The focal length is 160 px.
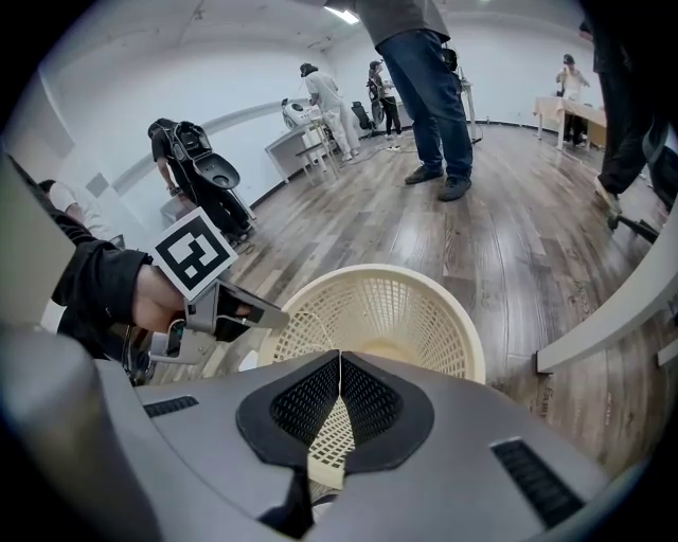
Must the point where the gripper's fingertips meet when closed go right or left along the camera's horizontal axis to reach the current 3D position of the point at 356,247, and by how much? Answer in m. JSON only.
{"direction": "right", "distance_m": 0.066}

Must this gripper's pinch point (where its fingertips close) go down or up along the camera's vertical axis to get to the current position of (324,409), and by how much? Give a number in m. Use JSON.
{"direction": "down", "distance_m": 0.038}

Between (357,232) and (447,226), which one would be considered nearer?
(447,226)

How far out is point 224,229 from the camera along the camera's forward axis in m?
1.264

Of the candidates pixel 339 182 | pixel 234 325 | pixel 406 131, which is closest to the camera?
pixel 234 325

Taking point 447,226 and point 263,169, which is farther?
point 263,169

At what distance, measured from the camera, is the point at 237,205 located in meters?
1.346

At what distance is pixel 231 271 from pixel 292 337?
3.616 ft

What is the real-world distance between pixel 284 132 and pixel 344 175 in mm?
1876

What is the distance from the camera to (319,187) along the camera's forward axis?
5.205 ft

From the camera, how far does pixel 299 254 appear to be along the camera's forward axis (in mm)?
830

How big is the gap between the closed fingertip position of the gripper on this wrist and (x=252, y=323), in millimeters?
124

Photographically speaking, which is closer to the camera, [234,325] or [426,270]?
[234,325]

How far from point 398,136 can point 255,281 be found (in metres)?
3.799

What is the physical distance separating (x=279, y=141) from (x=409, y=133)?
8.580 ft

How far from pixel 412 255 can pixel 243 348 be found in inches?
29.45

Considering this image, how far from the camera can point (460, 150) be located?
56.9 centimetres

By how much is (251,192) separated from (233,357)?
2398mm

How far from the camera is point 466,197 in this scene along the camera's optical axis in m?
0.662

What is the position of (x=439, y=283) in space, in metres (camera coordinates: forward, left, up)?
(0.446, -0.294, -0.038)

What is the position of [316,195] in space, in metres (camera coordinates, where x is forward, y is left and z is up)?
(1.436, 0.261, 0.729)

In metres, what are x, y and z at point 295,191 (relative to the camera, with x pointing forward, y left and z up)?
(1.876, 0.622, 1.029)

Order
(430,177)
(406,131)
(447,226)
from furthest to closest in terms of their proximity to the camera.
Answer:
(406,131) → (430,177) → (447,226)

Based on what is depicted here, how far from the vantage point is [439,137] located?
716 millimetres

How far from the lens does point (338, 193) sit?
126.2cm

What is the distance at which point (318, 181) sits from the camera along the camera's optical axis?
5.947 ft

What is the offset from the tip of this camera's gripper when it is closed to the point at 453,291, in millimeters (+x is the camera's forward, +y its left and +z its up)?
(303, -331, -8)
